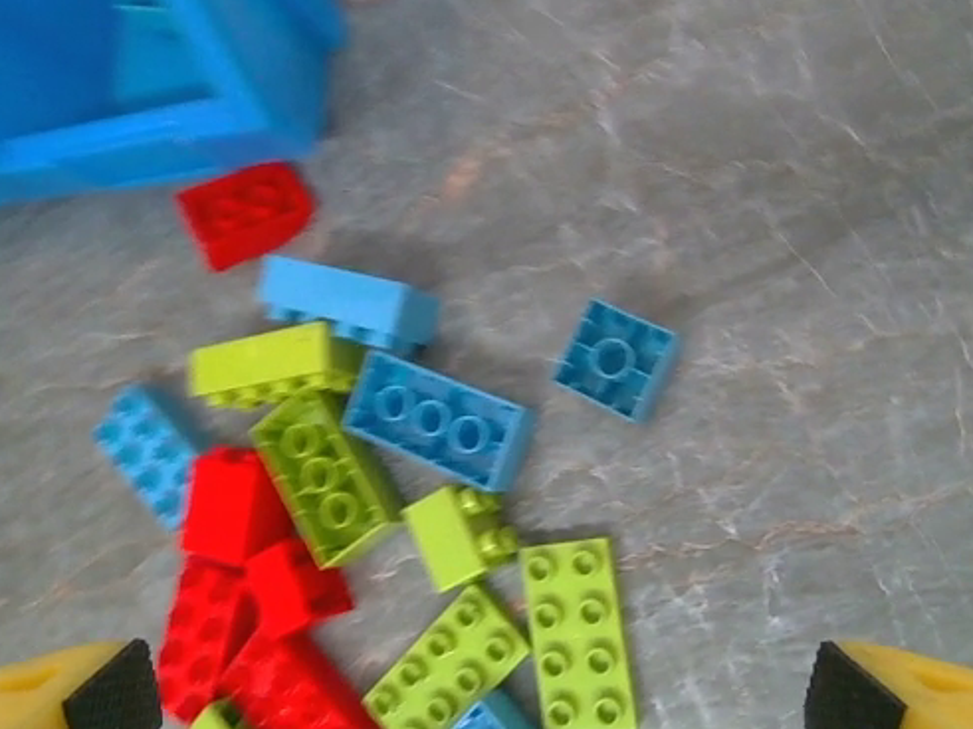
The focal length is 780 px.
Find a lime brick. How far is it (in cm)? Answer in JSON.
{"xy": [577, 634], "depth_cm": 26.2}
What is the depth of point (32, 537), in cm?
37.9
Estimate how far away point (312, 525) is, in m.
0.294
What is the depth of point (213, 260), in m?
0.324
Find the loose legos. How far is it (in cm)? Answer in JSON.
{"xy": [329, 478], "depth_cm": 29.9}
